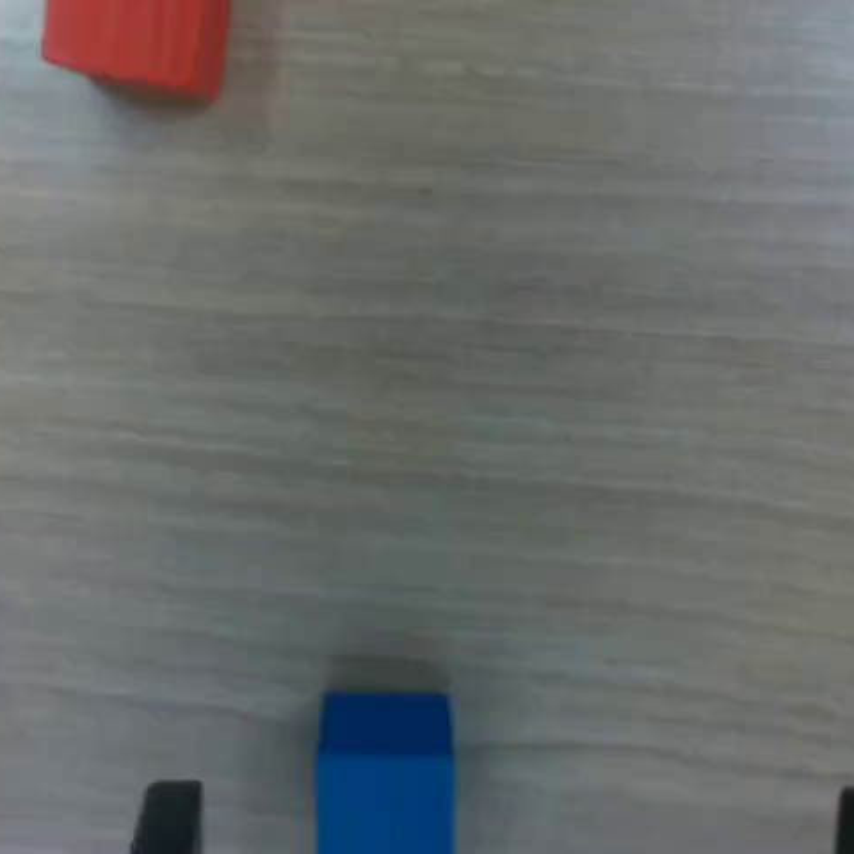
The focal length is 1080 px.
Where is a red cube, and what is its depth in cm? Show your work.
Position in the image: (166, 45)
Endpoints: (43, 49), (225, 49)
Size in pixels = 225 - 43 = 182 px
Physical size ≈ 3.1 cm
Distance from the camera = focal length × physical size / size in pixels = 1080 × 3.1 / 182 = 18.4 cm
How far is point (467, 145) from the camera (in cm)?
19.5
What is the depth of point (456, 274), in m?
0.200
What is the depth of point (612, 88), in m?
0.191
